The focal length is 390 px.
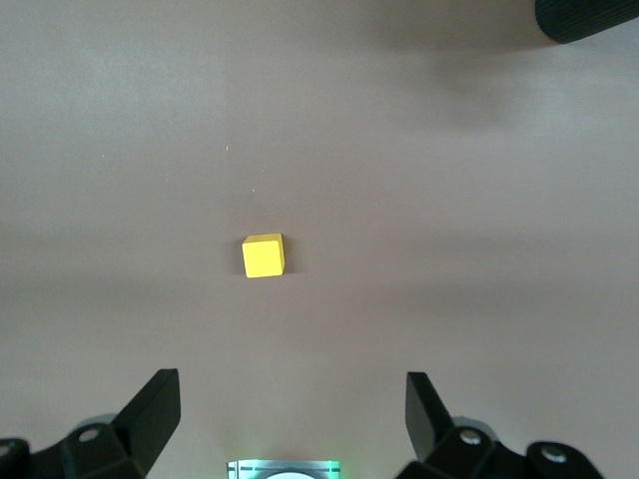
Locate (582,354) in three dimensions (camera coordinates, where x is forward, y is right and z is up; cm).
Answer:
(62.5, 42.5, -18.6)

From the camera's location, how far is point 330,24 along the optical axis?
1.633ft

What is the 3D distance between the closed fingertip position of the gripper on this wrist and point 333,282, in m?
0.425

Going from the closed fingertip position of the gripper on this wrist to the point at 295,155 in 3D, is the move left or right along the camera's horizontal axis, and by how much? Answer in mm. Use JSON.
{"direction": "left", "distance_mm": 27}

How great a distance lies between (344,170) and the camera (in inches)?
21.44

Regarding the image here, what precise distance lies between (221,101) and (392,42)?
0.790 ft

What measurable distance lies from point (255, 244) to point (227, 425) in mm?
342

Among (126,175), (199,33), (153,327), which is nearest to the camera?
(199,33)

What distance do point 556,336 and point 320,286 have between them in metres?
0.389

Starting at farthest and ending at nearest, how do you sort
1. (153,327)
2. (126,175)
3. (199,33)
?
(153,327)
(126,175)
(199,33)

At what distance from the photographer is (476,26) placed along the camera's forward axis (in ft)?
1.641

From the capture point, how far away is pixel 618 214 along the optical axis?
1.858ft

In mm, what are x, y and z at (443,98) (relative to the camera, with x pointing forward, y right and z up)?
(522, 166, 194)

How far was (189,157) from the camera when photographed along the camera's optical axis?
1.763ft

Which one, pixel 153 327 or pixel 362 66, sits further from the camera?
pixel 153 327

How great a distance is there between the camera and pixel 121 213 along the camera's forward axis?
55.6 cm

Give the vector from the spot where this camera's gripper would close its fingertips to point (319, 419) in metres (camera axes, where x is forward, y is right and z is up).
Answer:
(0.485, 0.008, -0.242)

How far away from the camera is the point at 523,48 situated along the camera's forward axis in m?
0.508

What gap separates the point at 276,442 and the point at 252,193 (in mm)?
430

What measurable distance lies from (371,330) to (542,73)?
0.438m

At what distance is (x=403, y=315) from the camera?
23.71 inches

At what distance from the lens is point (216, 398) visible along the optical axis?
2.086ft

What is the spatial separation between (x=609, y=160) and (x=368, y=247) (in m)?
0.365

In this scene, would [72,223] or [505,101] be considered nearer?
[505,101]

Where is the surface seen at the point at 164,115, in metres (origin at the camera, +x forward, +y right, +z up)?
(0.523, -0.214, 0.171)

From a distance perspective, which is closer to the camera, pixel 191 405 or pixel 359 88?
pixel 359 88

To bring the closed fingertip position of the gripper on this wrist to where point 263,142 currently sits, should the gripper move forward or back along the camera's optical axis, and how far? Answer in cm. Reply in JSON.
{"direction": "forward", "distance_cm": 37.0}
